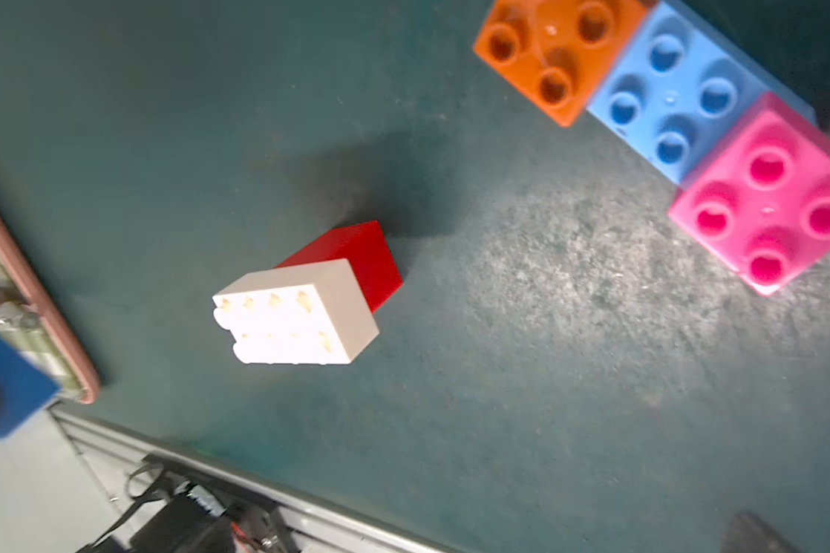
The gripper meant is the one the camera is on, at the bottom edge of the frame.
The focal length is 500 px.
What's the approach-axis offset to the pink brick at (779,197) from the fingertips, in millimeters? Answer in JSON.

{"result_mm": 47}

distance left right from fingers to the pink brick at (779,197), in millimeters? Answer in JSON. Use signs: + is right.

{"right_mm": 72}

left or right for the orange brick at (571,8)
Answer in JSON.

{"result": "right"}

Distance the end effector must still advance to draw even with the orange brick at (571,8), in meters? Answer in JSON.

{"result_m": 0.07}

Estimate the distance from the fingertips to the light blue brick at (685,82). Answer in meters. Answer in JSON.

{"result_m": 0.12}

